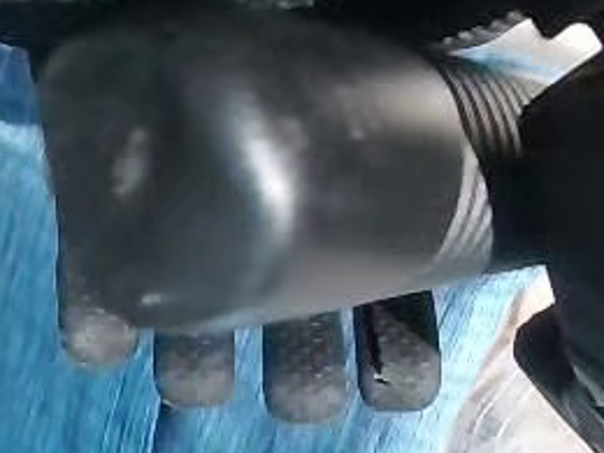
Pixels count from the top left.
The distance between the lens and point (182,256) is 0.065 m.
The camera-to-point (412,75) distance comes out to 0.077 m.
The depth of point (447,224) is 0.082 m.
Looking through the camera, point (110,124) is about 0.066 m away.
